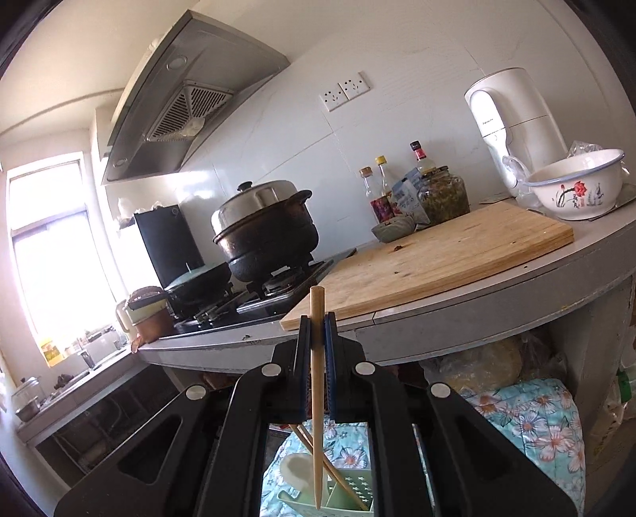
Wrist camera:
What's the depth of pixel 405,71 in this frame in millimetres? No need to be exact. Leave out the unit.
590
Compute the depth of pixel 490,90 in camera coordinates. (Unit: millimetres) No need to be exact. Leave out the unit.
329
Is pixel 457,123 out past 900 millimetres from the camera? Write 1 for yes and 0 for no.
0
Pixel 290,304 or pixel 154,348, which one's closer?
pixel 290,304
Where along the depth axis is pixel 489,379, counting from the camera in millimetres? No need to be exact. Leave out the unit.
364
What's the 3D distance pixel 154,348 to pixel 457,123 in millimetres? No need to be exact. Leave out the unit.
1304
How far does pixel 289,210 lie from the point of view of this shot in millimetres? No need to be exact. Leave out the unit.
593
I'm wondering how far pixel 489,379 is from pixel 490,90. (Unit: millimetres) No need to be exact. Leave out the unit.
621
